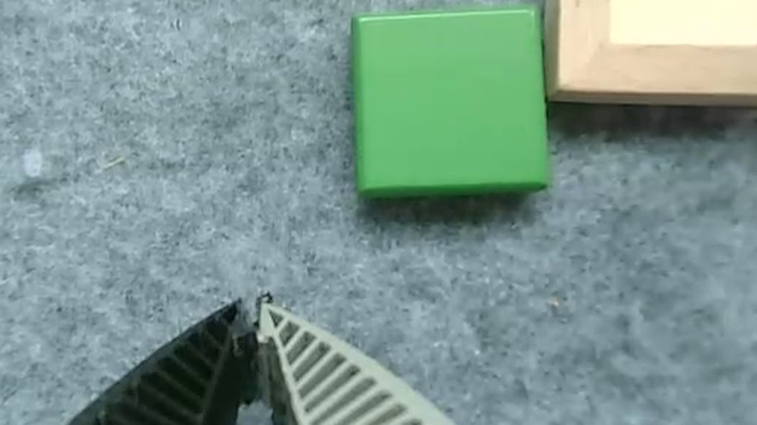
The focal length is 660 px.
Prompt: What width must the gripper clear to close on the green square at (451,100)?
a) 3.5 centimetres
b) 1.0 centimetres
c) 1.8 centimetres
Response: a) 3.5 centimetres

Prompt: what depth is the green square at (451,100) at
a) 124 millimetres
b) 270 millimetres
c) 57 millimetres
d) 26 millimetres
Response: a) 124 millimetres

